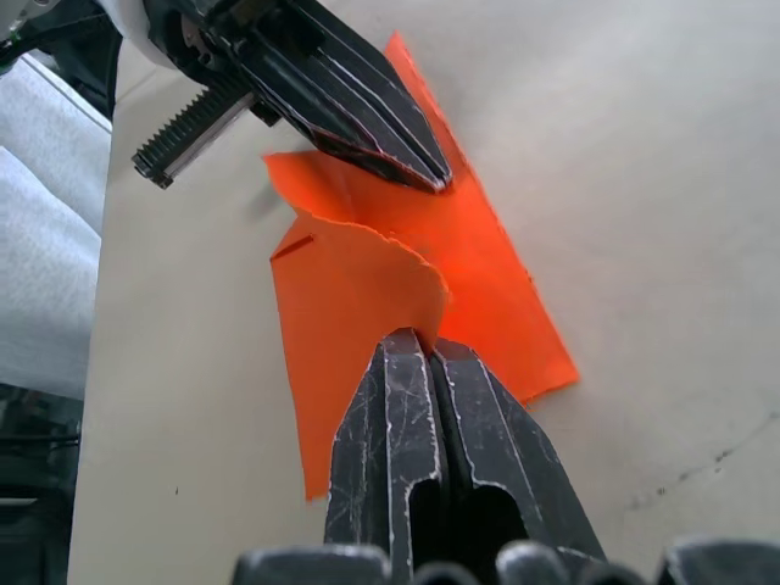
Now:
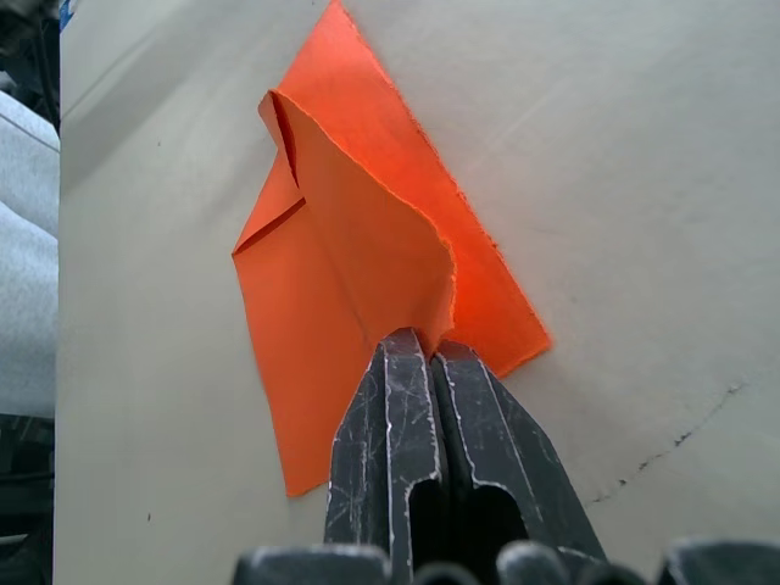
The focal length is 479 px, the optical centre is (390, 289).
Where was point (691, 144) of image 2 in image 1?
out of view
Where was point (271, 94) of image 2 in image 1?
hidden
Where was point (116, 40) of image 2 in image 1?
hidden
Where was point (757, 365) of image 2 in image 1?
out of view
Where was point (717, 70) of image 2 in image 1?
out of view
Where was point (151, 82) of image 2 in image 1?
hidden
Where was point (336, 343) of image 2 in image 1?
hidden
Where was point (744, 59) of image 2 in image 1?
out of view
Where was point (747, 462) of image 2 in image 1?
out of view
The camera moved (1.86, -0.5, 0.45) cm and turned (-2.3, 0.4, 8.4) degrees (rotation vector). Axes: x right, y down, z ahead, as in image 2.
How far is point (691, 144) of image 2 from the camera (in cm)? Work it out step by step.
In image 1: out of view, so can't triangulate
Depth ≈ 9.1 cm
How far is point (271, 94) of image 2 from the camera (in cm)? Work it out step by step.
In image 1: hidden, so can't triangulate
Depth ≈ 16.5 cm
